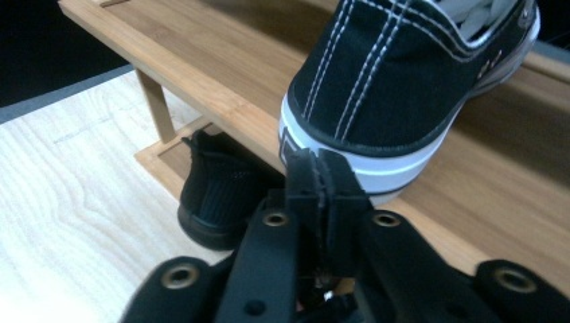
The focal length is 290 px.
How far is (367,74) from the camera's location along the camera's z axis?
10.8 cm

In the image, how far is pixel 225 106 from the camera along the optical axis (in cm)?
15.9

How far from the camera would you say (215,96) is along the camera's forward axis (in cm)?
16.5

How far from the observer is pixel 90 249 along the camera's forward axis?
292 mm

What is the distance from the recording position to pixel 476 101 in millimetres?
192

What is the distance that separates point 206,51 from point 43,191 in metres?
0.28

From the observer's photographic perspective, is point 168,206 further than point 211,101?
Yes

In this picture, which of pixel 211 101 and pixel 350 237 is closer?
pixel 350 237

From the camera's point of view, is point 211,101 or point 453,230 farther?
point 211,101

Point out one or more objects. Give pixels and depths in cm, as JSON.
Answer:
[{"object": "sneaker", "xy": [403, 74], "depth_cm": 10.6}]

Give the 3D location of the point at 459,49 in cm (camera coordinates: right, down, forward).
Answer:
(6.3, -4.0, 10.4)

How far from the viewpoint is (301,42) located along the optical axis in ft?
0.73

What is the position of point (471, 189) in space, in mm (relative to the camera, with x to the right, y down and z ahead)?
(92, 14, 143)

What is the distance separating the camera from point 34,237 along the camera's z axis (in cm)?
29.5

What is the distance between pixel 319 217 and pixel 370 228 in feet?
0.05

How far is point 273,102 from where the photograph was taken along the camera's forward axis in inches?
6.78

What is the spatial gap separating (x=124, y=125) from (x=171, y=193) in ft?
0.47

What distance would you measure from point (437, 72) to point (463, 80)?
0.02m
